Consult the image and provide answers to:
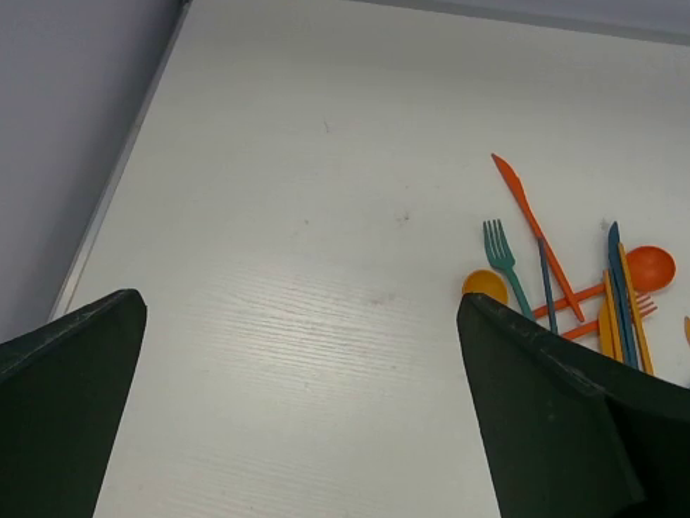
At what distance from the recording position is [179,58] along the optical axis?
0.613 meters

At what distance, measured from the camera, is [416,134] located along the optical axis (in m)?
0.574

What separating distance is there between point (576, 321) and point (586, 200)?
0.421 feet

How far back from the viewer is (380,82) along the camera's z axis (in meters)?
0.603

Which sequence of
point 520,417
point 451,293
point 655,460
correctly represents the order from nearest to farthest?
point 655,460 < point 520,417 < point 451,293

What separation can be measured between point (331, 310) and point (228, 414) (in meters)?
0.124

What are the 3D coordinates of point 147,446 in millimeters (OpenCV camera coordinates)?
(-161, 153, 443)

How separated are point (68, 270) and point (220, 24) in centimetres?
33.2

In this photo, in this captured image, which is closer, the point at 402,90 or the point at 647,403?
the point at 647,403

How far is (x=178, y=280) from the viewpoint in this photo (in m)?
0.502

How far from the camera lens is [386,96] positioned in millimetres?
594

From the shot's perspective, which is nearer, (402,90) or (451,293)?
(451,293)

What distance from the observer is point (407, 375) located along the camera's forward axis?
0.472 meters

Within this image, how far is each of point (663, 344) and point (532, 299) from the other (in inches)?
4.54

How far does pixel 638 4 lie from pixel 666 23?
4.5 cm

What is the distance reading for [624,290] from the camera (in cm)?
49.4

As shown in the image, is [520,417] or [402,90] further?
[402,90]

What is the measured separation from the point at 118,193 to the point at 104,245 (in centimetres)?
5.8

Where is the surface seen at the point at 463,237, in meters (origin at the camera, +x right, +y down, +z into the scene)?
(0.112, -0.021, 0.526)

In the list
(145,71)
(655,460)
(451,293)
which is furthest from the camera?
(145,71)

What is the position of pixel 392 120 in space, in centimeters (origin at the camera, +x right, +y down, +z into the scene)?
(5.0, -14.7, 58.2)

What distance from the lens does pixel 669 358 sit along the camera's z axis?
483 mm

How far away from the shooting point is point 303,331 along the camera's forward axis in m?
0.486
